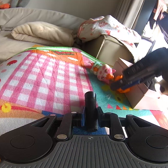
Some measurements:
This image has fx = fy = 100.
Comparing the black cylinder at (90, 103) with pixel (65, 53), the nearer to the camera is the black cylinder at (90, 103).
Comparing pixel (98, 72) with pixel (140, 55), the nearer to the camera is pixel (98, 72).
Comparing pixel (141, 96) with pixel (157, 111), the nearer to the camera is pixel (141, 96).
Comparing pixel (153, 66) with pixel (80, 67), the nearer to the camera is pixel (153, 66).
